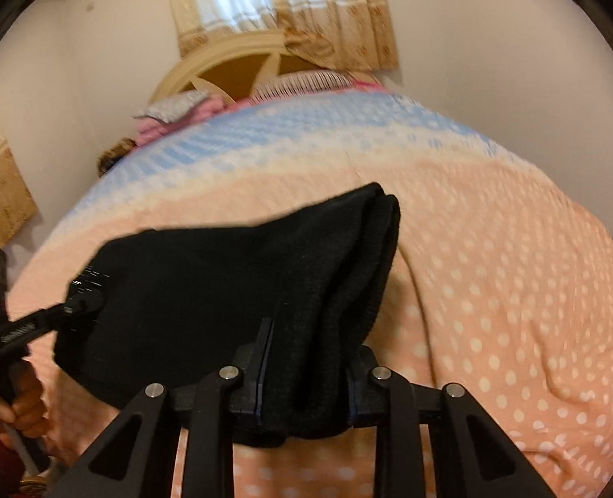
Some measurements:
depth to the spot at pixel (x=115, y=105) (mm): 1382
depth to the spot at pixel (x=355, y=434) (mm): 120
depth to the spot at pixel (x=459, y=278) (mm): 175
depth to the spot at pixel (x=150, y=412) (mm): 49
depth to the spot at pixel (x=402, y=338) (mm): 152
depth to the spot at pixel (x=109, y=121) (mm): 1448
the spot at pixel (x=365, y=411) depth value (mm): 61
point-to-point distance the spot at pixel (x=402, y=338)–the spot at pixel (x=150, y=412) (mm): 151
